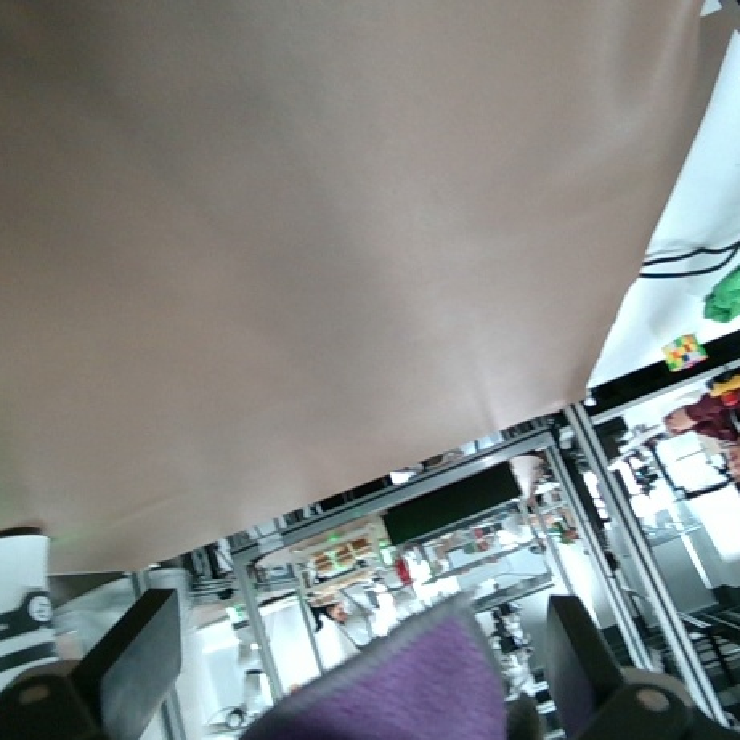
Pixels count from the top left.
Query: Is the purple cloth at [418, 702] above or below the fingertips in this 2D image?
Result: below
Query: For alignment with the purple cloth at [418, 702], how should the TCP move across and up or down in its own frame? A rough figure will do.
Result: 14 mm right, 10 mm down
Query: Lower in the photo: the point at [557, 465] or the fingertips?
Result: the fingertips
